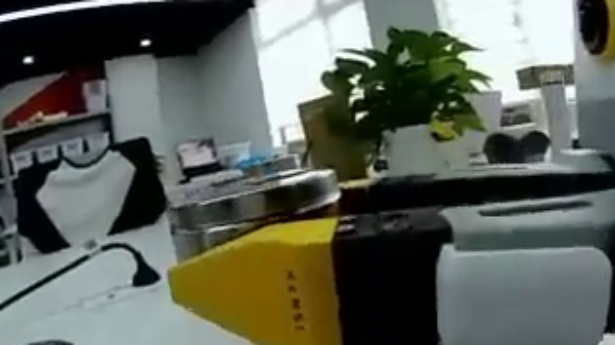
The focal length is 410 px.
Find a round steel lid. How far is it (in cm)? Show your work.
Pixel: (278, 195)
Edge pixels: (170, 213), (336, 186)
Size in pixels = sqrt((336 - 170)^2 + (213 - 186)^2) = 168 px
True size ≈ 4.8 cm
Depth = focal length * true size / size in pixels = 410 * 4.8 / 168 = 11.7 cm
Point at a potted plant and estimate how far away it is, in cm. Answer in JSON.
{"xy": [401, 94], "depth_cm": 85.4}
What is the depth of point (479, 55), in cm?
226.0
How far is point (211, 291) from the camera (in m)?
0.091
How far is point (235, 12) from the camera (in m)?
4.414
